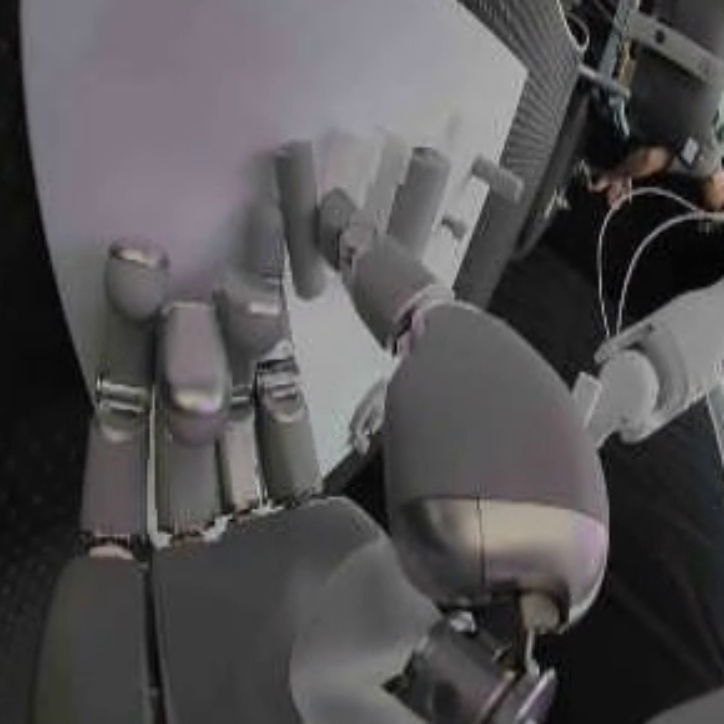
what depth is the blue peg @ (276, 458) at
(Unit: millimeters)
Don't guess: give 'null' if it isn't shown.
null
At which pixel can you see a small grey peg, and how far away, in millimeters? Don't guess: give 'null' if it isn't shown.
(303, 188), 115 millimetres
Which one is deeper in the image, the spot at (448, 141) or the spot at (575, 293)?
It would be the spot at (575, 293).
